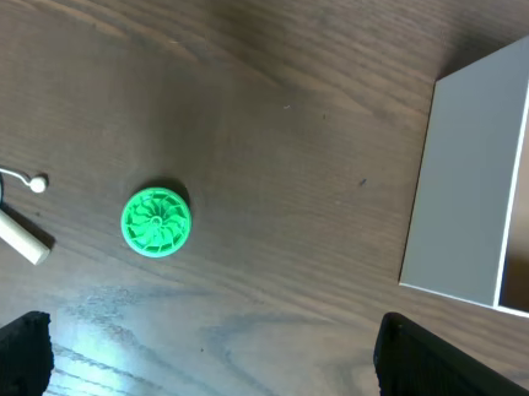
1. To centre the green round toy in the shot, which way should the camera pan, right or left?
left
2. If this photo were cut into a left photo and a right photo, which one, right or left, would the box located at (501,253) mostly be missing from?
left
